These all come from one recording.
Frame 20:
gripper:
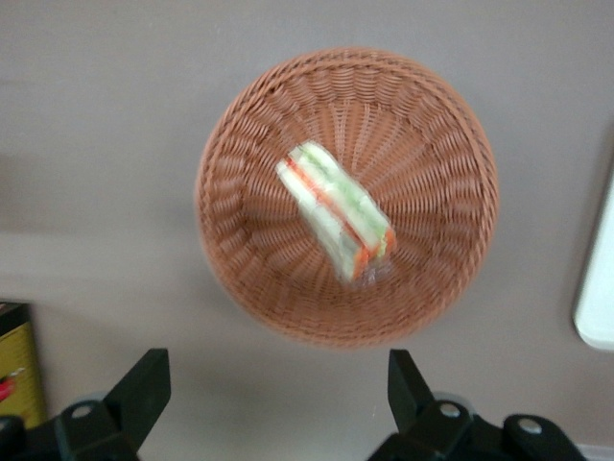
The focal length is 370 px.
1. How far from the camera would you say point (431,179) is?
390 millimeters
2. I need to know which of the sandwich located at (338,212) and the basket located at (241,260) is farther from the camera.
the basket
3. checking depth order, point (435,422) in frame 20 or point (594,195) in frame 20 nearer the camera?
point (435,422) in frame 20
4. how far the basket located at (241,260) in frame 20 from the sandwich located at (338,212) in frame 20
141 millimeters
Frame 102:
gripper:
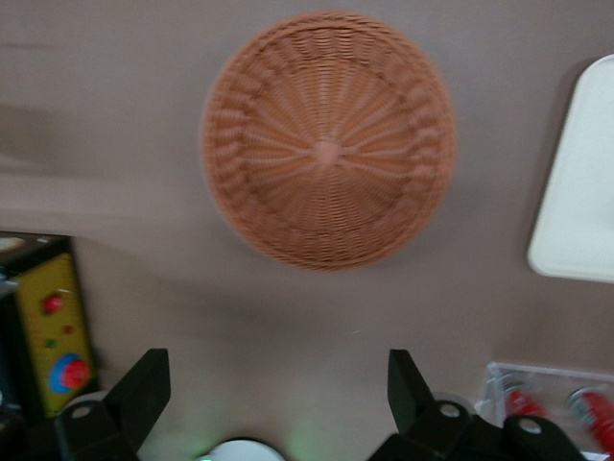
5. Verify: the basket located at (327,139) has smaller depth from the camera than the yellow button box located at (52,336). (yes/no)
yes
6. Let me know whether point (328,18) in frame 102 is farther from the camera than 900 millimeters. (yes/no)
no
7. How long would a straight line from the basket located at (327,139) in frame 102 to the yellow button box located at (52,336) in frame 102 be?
480 millimeters
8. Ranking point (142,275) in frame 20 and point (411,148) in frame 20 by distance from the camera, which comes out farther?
point (142,275) in frame 20
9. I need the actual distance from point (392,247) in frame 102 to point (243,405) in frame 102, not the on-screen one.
392 millimeters
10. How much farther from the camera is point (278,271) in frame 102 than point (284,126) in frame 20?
159 millimeters
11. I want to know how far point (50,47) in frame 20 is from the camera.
392 millimeters
